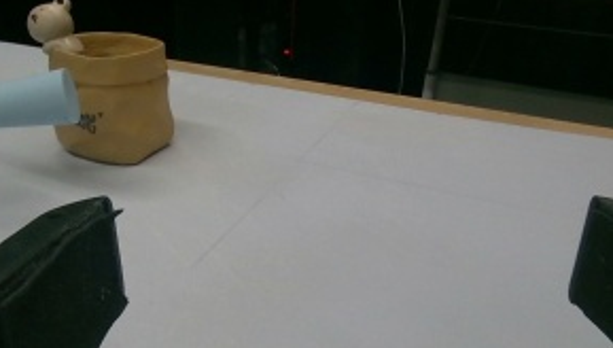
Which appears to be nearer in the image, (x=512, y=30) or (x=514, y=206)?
(x=514, y=206)

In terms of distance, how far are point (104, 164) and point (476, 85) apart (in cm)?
155.0

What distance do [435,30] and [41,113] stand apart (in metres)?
1.530

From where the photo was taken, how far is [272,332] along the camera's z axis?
0.194 meters

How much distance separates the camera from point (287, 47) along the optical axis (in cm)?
199.8

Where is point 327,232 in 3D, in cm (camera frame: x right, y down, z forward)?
(1.2, 3.3, 26.0)

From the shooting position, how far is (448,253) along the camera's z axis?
246 millimetres

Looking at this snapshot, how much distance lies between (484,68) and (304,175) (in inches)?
59.21

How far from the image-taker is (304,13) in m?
1.867

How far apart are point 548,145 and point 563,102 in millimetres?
1367

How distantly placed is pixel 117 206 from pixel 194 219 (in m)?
0.050

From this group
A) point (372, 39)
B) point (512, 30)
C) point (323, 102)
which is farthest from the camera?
point (372, 39)

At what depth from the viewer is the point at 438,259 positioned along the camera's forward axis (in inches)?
9.50

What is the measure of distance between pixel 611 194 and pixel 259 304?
0.827 ft

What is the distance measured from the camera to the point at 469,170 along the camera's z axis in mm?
333

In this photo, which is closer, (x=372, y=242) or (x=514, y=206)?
(x=372, y=242)

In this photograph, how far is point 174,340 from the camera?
188 mm

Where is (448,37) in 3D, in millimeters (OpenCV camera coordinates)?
(497, -477, 1635)

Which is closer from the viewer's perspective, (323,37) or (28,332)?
(28,332)

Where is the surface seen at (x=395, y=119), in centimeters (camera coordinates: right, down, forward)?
(8.0, -4.8, 41.7)

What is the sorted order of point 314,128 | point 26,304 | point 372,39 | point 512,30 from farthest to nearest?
point 372,39
point 512,30
point 314,128
point 26,304

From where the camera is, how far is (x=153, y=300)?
20.8 cm

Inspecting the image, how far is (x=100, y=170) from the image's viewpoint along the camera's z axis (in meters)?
0.317
